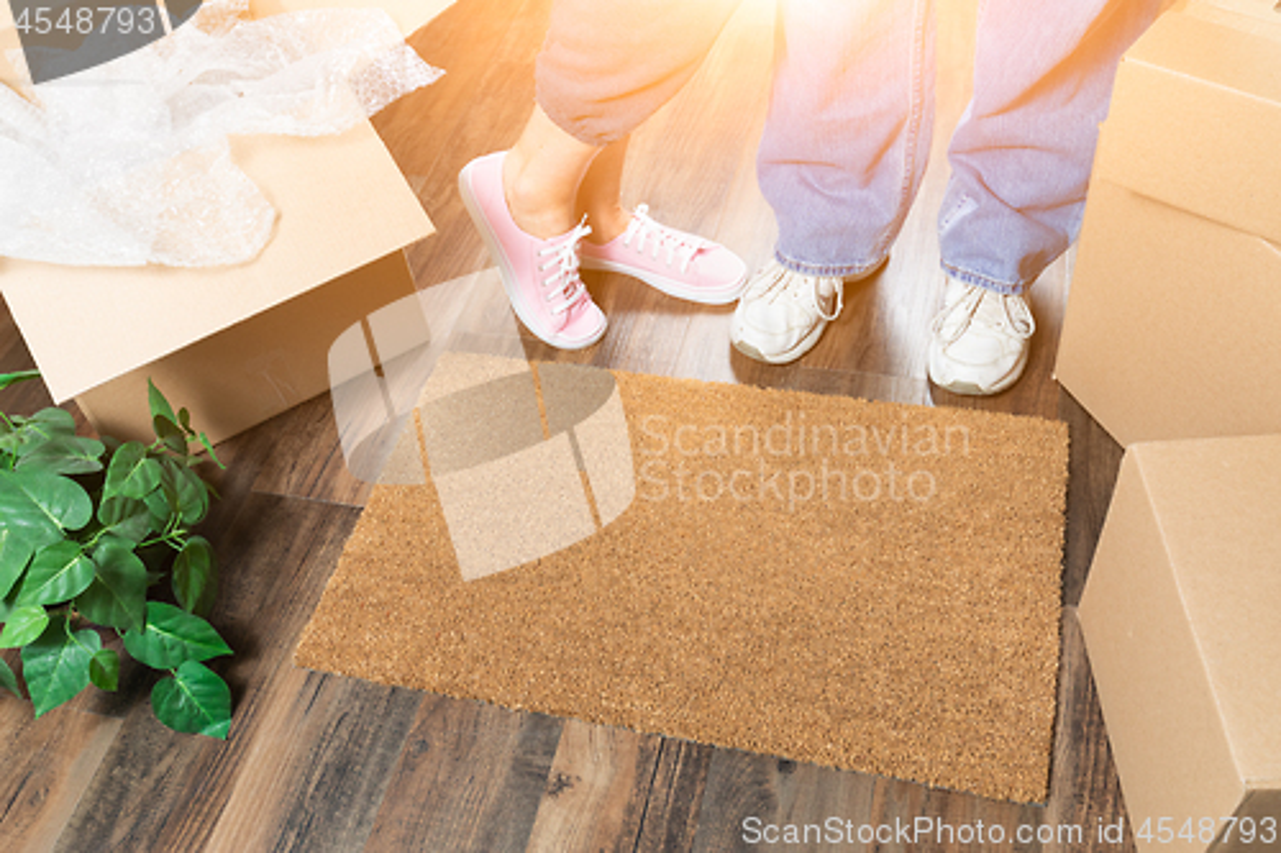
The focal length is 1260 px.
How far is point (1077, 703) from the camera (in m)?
1.18
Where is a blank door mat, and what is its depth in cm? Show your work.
Position in the image: (718, 569)
Edges: (357, 531), (1056, 608)
Span in the image = √((1056 − 357)² + (608 − 531)²) = 703 px
Actual span ≈ 71.7 cm
Depth = focal length × actual span / span in the image = 1260 × 71.7 / 703 = 128.5 cm
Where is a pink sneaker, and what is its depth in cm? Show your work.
Position in the image: (531, 262)
Edges: (467, 165), (585, 347)
Span in the image = √((585 − 467)² + (347 − 165)²) = 217 px
Actual span ≈ 25.6 cm
Depth = focal length × actual span / span in the image = 1260 × 25.6 / 217 = 148.6 cm
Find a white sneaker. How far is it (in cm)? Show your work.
Position in the image: (979, 339)
Edges: (964, 393), (992, 293)
Span in the image = √((992 − 964)² + (393 − 293)²) = 104 px
Actual span ≈ 11.5 cm
Depth = focal length × actual span / span in the image = 1260 × 11.5 / 104 = 139.3 cm
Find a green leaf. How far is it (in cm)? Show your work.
Position in the image: (172, 639)
Edges: (126, 636), (229, 646)
Span in the image = √((229 − 126)² + (646 − 636)²) = 103 px
Actual span ≈ 9.7 cm
Depth = focal length × actual span / span in the image = 1260 × 9.7 / 103 = 118.7 cm
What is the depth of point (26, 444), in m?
1.20
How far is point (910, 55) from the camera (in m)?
1.24
